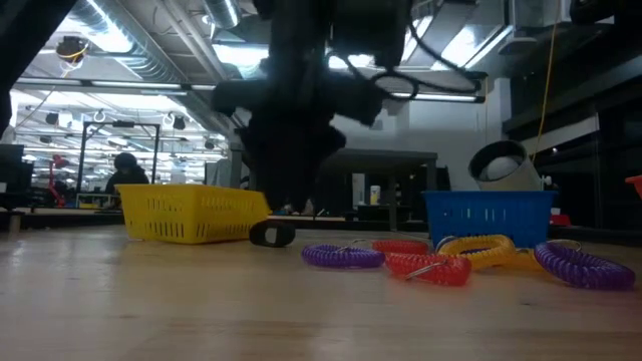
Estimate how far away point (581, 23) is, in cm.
37.7
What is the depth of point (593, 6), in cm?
35.9
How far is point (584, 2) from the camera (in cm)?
38.1
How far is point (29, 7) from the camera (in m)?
0.356
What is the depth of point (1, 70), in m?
0.369
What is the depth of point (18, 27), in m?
0.358
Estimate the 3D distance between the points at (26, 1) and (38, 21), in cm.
2.2
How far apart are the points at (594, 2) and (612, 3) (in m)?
0.016
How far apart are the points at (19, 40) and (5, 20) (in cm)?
2.1
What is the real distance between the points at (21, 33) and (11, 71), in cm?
4.7
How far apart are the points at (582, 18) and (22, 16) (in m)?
0.621
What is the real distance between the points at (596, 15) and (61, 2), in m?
0.606
